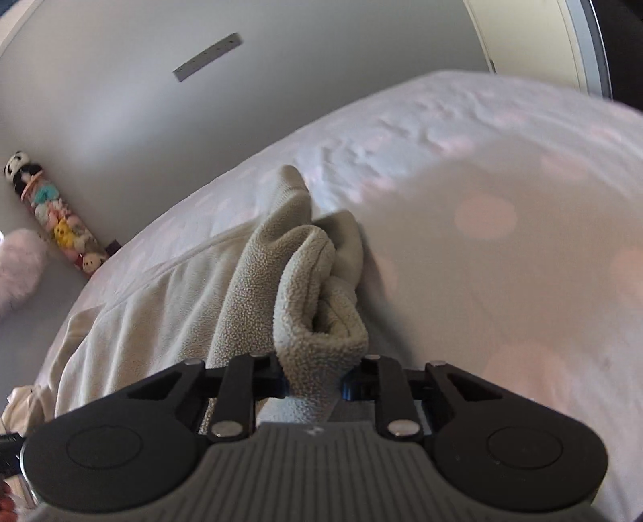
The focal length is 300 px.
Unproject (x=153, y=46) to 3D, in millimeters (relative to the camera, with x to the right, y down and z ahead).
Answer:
(-914, -1264, 1141)

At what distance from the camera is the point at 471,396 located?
0.245 ft

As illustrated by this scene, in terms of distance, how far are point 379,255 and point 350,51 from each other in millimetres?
1620

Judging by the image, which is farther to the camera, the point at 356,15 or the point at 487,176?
the point at 356,15

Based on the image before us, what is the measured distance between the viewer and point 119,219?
1686 millimetres

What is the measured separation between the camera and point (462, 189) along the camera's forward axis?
0.316 m

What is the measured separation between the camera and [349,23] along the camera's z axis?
1254mm

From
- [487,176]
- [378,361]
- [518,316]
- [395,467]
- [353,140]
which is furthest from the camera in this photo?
[353,140]

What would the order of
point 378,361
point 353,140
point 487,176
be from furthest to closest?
1. point 353,140
2. point 487,176
3. point 378,361

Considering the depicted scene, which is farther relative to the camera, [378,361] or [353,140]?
[353,140]

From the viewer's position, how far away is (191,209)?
84.1cm

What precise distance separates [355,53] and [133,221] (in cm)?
172.7

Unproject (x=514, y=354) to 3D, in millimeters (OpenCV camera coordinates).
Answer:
(132, 55, 166)

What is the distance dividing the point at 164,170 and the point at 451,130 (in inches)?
65.30

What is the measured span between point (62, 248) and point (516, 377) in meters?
2.278

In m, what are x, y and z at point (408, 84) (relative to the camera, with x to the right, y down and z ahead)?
(0.306, -0.630, 0.836)

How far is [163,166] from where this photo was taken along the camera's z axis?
1.562 m

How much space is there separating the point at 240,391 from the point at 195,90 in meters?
1.777

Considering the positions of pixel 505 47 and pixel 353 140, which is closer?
pixel 353 140

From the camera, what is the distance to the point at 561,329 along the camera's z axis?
155 millimetres

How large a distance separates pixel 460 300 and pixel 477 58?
2.108 meters

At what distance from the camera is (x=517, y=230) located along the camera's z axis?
0.235m

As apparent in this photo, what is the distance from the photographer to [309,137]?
80.3 centimetres
